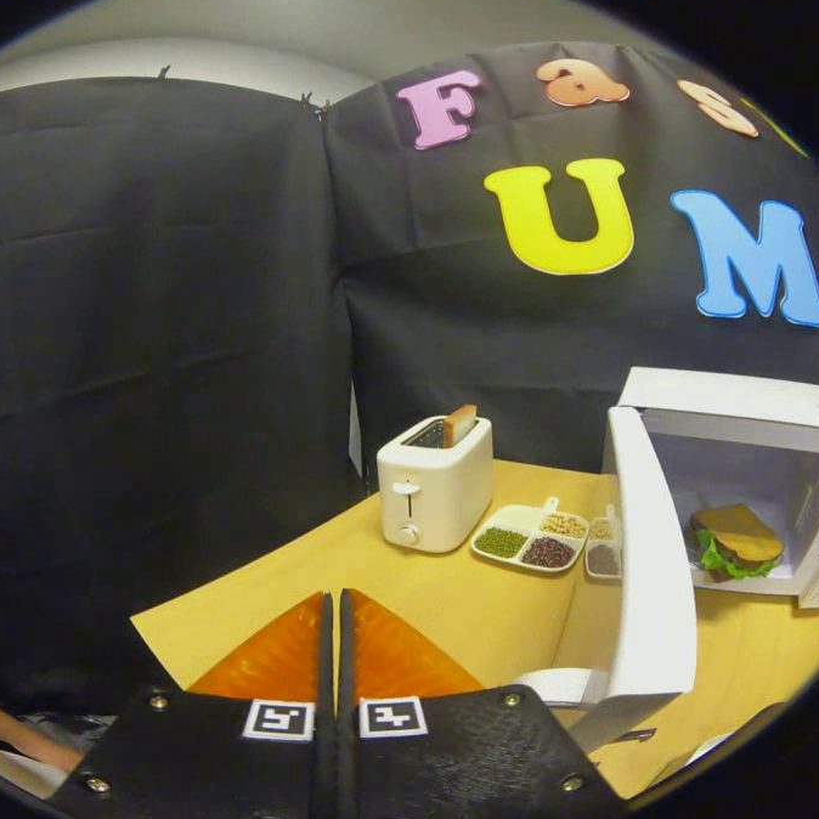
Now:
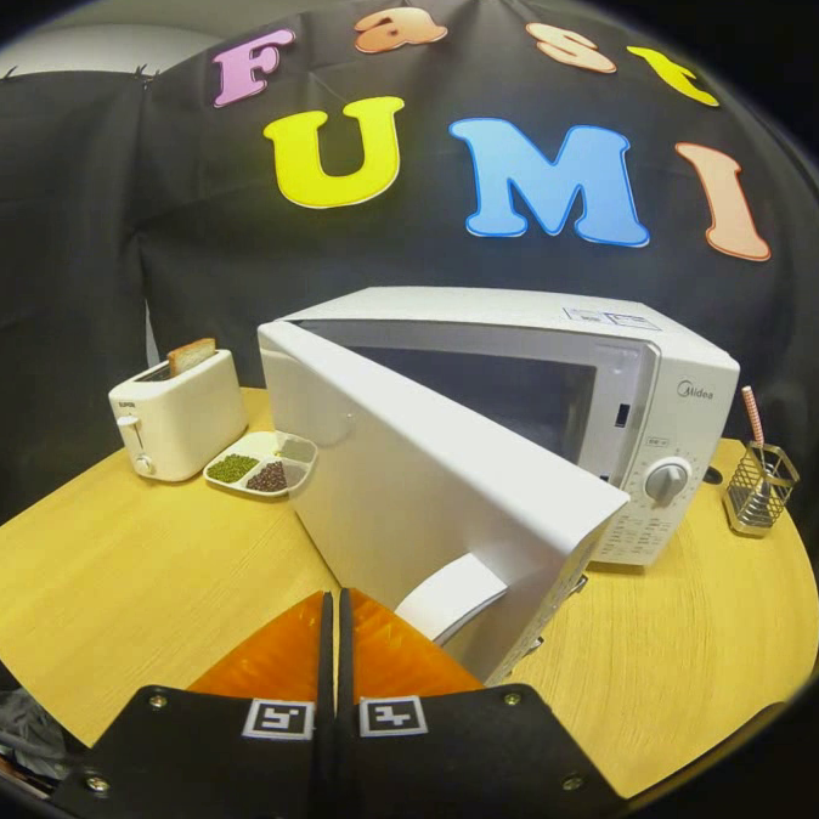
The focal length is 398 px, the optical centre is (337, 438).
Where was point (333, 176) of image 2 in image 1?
[568, 241]
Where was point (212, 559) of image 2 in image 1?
[514, 644]
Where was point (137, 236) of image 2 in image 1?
[343, 280]
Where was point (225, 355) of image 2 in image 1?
[486, 425]
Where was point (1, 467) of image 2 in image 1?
[184, 508]
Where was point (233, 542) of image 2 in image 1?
[532, 625]
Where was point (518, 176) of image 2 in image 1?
[734, 254]
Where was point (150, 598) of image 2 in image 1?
hidden
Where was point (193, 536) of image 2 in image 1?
[483, 618]
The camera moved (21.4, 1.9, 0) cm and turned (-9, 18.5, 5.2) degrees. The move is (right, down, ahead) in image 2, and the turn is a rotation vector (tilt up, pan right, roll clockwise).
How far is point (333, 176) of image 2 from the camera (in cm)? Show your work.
In image 1: (568, 241)
Lens distortion: too large to triangulate
Depth ≈ 64.0 cm
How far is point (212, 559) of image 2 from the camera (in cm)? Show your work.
In image 1: (514, 644)
Lens distortion: too large to triangulate
Depth ≈ 39.6 cm
